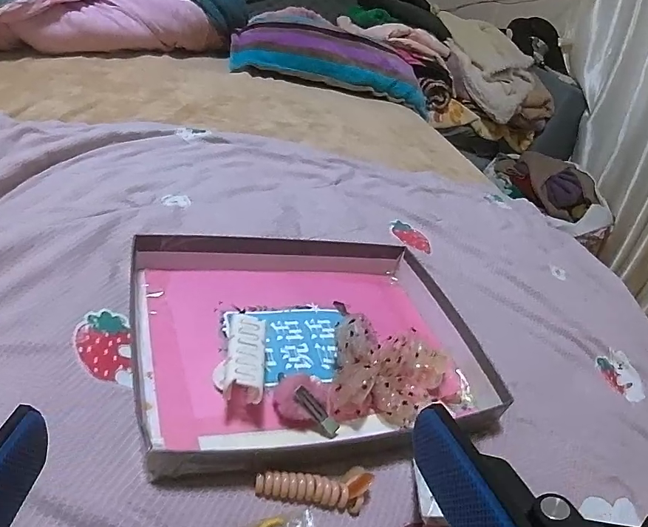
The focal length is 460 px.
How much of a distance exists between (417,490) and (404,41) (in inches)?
66.63

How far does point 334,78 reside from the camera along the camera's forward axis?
123.5 cm

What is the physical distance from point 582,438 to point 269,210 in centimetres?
45.4

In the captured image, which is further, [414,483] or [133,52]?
[133,52]

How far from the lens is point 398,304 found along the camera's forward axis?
49.6cm

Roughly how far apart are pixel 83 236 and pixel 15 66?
2.845 ft

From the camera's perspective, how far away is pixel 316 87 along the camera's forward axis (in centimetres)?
124.0

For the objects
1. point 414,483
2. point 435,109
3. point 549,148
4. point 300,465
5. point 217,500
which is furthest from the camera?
point 549,148

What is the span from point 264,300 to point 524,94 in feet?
5.912

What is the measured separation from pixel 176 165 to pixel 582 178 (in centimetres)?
169.3

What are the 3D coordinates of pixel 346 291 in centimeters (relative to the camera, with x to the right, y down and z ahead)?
(2.5, 2.9, 48.4)

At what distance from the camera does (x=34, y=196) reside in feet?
1.437

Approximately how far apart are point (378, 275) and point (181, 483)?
0.336 meters

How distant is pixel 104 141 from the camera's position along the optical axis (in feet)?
1.897

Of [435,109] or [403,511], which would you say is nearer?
[403,511]

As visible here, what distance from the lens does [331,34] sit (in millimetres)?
1241

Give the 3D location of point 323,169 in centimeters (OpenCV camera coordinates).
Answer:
(0.2, -14.9, 71.9)

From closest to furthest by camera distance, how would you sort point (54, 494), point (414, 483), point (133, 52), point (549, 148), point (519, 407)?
point (54, 494) < point (414, 483) < point (519, 407) < point (133, 52) < point (549, 148)

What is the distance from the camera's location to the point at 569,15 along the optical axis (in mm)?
1766

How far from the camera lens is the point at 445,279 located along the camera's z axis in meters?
0.559

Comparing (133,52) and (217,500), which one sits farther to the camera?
(133,52)

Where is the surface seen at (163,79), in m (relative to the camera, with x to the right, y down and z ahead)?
(-0.361, -0.444, 0.973)

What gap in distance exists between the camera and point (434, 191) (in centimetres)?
80.2
